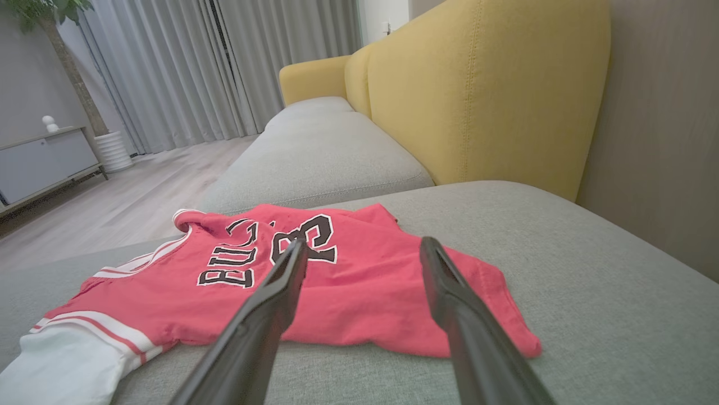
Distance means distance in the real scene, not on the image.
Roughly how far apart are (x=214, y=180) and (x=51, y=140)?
1.287m

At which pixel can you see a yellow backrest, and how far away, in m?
(477, 95), 0.500 m

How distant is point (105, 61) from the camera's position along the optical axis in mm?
2850

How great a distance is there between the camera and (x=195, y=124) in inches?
129.16

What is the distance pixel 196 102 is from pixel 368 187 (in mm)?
3497

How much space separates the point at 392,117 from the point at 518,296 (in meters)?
0.898

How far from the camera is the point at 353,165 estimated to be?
646 millimetres

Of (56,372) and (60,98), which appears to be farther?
(60,98)

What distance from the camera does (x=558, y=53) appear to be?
46.8 cm

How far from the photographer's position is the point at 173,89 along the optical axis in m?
3.083

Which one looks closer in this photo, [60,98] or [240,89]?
[60,98]

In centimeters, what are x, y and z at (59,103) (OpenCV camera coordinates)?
(-271.2, -109.8, 235.6)

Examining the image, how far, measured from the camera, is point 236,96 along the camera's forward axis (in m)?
3.208

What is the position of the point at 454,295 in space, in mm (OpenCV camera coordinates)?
(28, 21, 82)

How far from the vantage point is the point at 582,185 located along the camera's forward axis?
615mm

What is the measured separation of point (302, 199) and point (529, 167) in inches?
18.71

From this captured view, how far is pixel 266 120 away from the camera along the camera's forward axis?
132.42 inches

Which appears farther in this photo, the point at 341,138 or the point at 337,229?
the point at 341,138

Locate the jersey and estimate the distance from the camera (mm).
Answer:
(359, 293), 214 mm
